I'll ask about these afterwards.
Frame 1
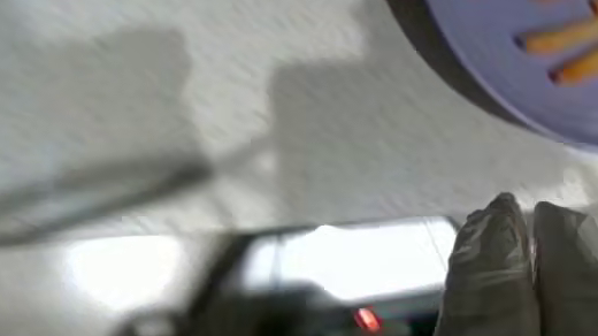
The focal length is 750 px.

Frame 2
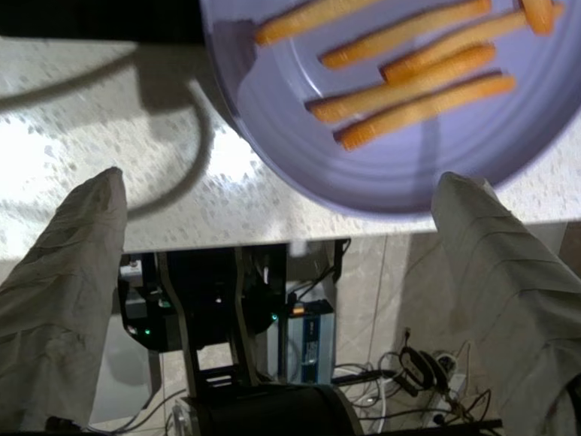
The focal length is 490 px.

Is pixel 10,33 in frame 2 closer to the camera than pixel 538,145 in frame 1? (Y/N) Y
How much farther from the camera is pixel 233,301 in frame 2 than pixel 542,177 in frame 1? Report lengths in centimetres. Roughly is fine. 61 cm
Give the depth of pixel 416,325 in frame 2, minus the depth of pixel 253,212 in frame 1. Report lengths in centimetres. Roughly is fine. 110 cm
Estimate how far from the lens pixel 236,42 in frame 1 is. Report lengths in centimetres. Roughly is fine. 32 cm
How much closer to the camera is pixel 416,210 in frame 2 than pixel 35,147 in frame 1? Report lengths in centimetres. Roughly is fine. 7 cm
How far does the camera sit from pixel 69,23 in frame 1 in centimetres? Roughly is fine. 32 cm
